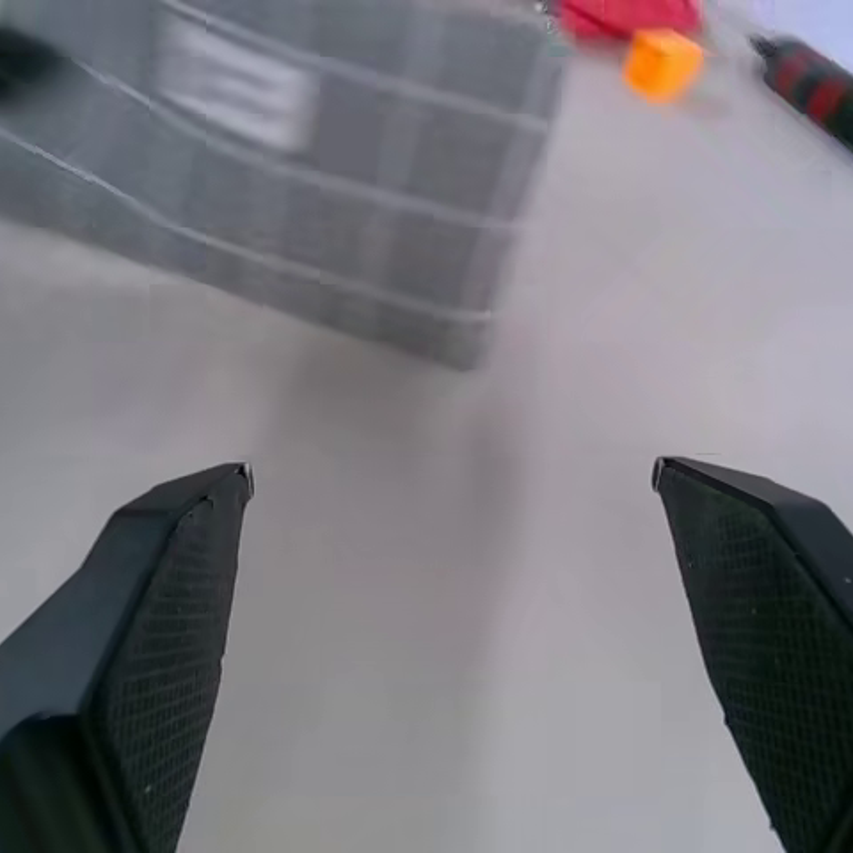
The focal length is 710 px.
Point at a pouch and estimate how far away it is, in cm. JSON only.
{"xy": [274, 162], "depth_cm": 24.6}
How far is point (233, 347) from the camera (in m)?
0.269
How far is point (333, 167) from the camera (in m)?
0.241
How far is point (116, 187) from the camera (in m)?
0.276
